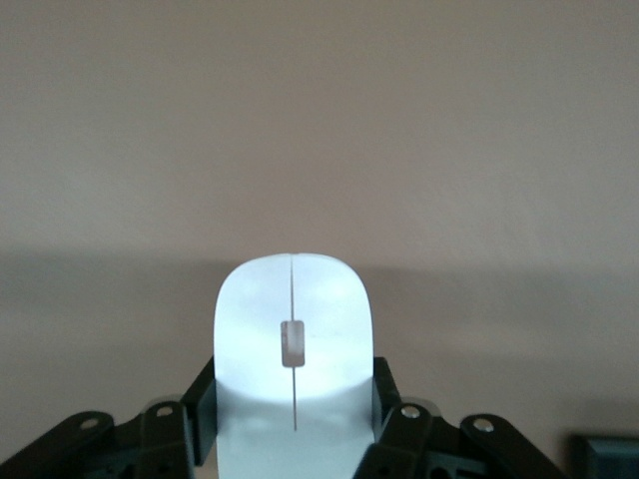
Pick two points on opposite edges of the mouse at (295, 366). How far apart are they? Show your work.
Physical span ≈ 5.3 cm
Edge pixels: (215, 366), (371, 366)
Apparent span = 371 - 215 = 156 px
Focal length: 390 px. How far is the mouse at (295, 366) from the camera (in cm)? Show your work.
Distance from the camera = focal length * physical span / apparent span = 390 * 5.3 / 156 = 13.2 cm
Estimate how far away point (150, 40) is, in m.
0.212
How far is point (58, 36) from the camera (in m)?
0.210
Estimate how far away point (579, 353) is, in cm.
21.8
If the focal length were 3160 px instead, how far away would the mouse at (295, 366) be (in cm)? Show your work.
Distance from the camera = focal length * physical span / apparent span = 3160 * 5.3 / 156 = 107.4 cm
